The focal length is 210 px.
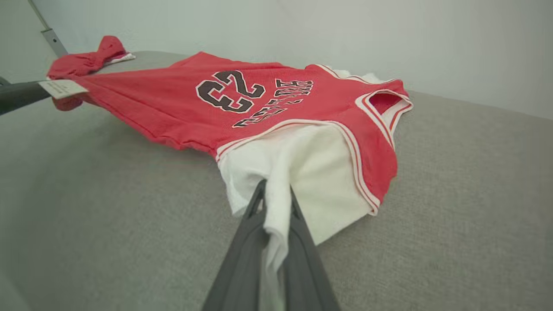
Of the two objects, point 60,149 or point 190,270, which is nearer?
point 190,270

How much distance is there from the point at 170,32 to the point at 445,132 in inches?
32.18

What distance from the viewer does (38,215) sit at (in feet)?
0.77

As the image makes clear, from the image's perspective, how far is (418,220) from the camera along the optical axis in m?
0.19

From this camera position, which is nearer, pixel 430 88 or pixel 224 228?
pixel 224 228

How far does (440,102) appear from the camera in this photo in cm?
33.0

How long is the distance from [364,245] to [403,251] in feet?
0.10

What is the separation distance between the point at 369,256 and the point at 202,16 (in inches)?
28.75

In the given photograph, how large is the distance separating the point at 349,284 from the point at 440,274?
2.81 inches

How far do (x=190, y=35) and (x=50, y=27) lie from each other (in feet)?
3.08

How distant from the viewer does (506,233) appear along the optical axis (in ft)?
0.58

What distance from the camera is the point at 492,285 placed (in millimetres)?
153

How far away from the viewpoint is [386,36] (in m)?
0.44

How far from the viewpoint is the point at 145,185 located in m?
0.25

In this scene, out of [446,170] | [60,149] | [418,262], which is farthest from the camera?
[60,149]

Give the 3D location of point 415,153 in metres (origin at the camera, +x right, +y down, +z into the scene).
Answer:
(0.160, -0.022, 0.243)

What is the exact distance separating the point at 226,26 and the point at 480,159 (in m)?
0.65

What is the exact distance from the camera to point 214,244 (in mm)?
189

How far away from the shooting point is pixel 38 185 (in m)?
0.27

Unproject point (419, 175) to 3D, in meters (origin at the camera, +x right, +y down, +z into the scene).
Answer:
(0.150, 0.002, 0.221)

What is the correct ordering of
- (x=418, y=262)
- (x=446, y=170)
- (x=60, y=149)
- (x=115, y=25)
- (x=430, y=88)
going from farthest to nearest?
(x=115, y=25), (x=430, y=88), (x=60, y=149), (x=446, y=170), (x=418, y=262)

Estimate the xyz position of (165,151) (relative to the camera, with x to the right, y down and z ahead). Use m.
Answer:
(-0.152, -0.029, 0.288)
